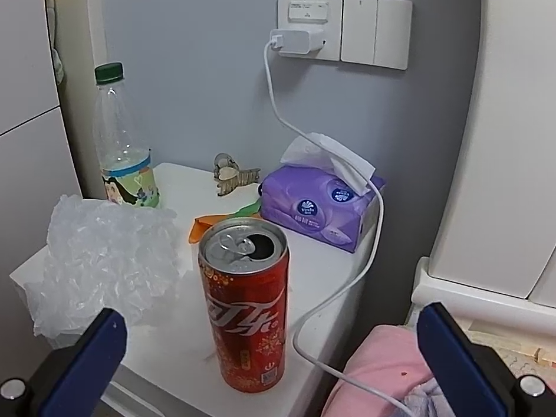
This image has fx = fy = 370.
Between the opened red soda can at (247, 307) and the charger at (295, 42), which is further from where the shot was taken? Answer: the charger
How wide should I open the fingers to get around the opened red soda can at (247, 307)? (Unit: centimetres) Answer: 5.3 cm
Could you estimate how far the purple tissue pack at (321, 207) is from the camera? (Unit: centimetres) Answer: 42.7 cm
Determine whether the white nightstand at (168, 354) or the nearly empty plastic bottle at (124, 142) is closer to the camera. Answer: the white nightstand
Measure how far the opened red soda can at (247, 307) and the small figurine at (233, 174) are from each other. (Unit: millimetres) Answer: 340 mm
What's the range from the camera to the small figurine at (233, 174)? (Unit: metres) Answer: 0.536 m
